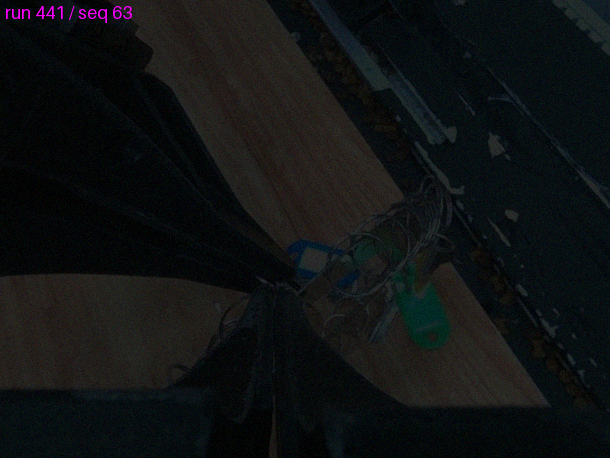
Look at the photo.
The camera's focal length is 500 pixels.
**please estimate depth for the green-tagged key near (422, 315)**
Roughly 275 mm from the viewpoint.

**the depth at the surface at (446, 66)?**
It's about 326 mm away.

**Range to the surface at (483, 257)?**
Estimated at 299 mm.

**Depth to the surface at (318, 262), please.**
Maybe 307 mm.

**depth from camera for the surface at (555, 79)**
Its depth is about 298 mm.

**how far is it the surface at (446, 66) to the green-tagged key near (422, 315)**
Looks like 162 mm.

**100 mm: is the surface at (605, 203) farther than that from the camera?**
yep

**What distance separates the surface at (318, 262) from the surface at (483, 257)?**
97 mm or so.

